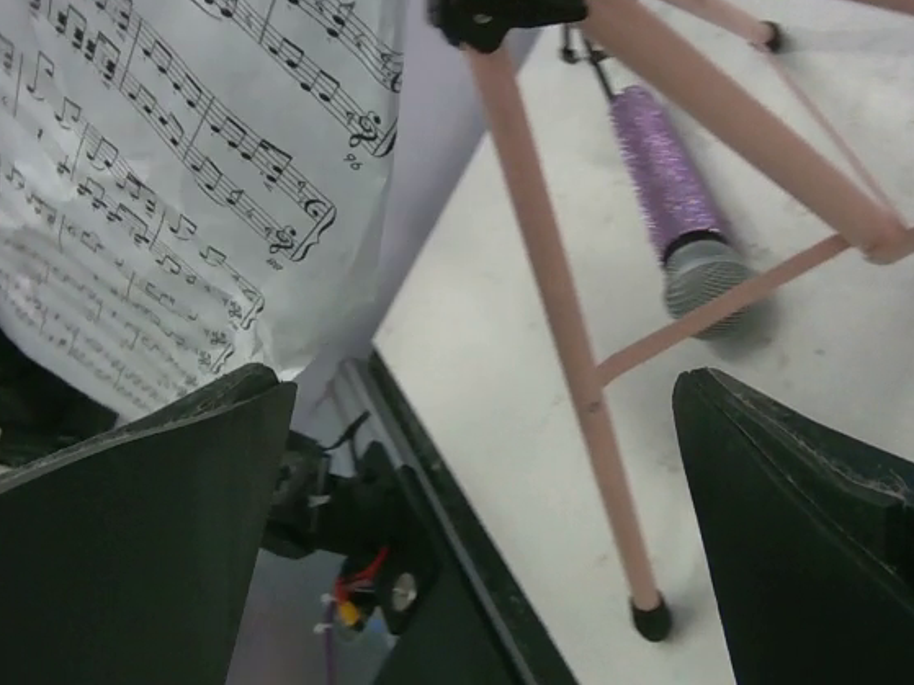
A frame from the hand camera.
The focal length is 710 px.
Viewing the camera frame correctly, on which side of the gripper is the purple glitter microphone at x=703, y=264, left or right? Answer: right
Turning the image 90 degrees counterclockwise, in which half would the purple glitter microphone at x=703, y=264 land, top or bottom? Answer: top
